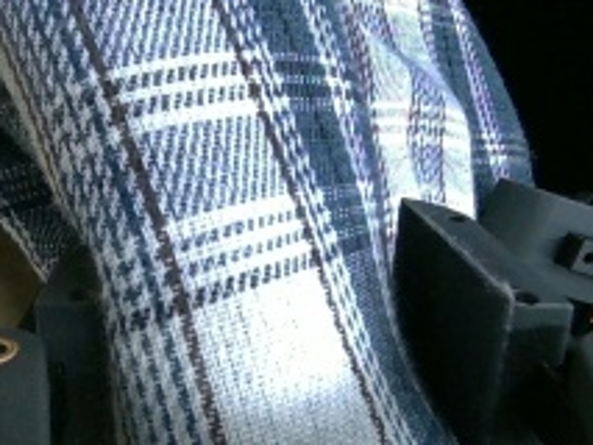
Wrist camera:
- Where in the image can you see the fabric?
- [243, 290]
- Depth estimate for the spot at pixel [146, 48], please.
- 6.3 cm
